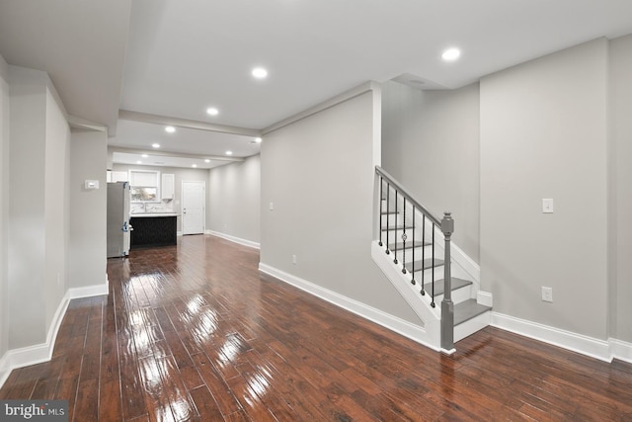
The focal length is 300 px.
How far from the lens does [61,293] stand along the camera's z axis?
11.0ft

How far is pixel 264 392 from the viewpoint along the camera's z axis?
1946 mm

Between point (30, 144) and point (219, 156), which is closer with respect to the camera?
point (30, 144)

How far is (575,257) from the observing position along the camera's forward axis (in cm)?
252

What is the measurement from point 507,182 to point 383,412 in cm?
237

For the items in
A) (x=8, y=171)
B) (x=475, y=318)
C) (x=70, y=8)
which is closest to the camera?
(x=70, y=8)

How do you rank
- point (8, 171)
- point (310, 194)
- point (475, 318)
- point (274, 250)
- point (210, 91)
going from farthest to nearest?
point (274, 250)
point (310, 194)
point (210, 91)
point (475, 318)
point (8, 171)

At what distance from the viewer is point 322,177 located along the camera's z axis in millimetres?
3965

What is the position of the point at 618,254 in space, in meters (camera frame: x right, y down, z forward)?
(2.41, 0.35, 2.39)

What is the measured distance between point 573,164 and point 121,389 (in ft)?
12.5

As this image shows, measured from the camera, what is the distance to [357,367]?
2.26m

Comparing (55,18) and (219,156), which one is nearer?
(55,18)

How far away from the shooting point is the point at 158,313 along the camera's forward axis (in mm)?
3359

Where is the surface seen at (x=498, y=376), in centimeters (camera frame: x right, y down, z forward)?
(130, 117, 214)

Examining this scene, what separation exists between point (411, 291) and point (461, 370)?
0.75m

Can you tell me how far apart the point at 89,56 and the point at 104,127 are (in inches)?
86.4

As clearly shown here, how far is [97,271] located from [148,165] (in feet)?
22.6

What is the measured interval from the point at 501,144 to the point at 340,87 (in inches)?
69.7

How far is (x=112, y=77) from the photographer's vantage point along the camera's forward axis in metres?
2.56

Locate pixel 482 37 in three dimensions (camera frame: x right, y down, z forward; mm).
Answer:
(1295, -1353, 2342)

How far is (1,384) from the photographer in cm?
203

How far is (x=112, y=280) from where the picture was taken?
4.81 metres

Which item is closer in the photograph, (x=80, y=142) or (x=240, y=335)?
(x=240, y=335)
